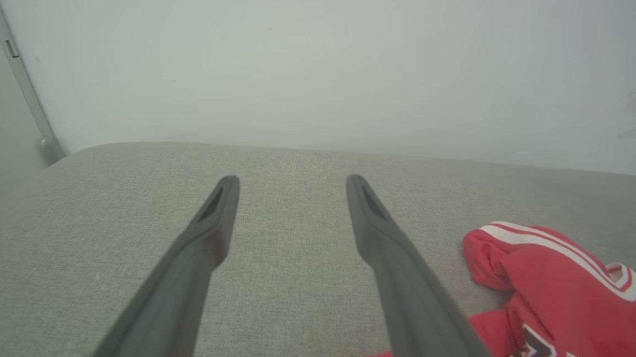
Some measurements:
farther of the jersey at (x=553, y=284) and the dark metal rail at (x=16, y=67): the dark metal rail
closest between the surface at (x=26, y=326) and the surface at (x=328, y=209): the surface at (x=26, y=326)
dist the dark metal rail at (x=16, y=67) to the jersey at (x=553, y=284): 92.4 cm
